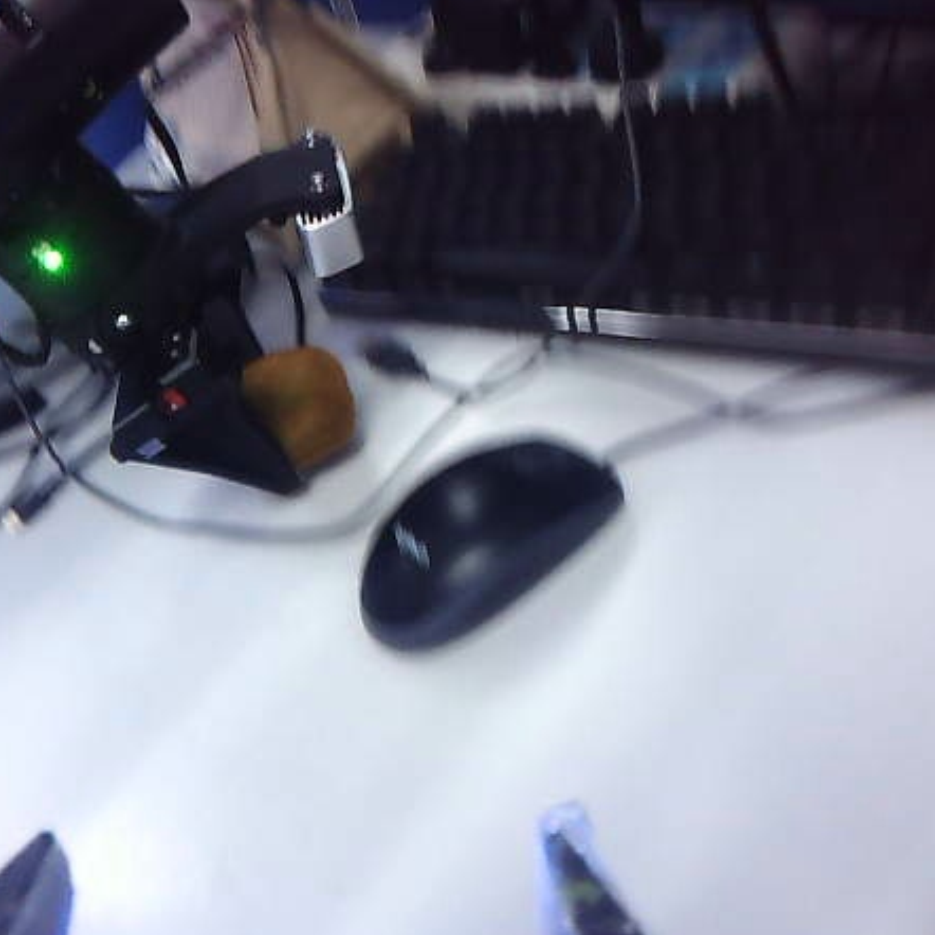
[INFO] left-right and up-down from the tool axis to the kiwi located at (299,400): Left: 1.5 in, down: 4.3 in.
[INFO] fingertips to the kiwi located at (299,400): 12.8 in.
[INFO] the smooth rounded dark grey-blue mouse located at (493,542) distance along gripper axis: 8.4 in.
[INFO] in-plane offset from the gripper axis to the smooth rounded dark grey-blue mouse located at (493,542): Right: 1.6 in, down: 4.6 in.
